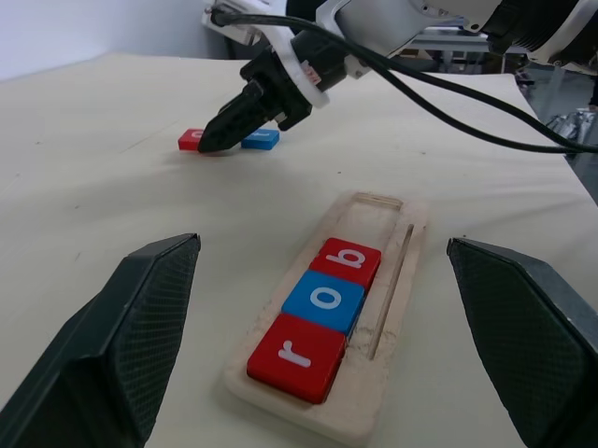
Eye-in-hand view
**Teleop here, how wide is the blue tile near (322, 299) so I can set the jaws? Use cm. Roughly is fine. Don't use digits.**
three centimetres

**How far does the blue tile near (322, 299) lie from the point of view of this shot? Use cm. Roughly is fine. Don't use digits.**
eighteen centimetres

